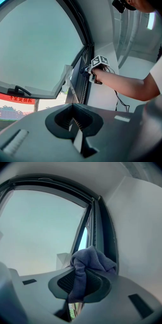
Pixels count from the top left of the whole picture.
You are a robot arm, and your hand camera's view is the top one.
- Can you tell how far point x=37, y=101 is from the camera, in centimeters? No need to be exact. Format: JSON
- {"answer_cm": 268}
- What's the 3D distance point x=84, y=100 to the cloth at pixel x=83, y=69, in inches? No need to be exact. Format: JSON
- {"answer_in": 11}
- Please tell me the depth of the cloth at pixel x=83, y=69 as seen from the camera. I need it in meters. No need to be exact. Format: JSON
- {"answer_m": 0.41}
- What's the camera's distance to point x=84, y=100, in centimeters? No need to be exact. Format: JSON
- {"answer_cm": 40}
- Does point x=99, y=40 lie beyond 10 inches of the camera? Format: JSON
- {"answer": true}
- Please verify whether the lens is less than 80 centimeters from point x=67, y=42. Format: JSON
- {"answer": true}
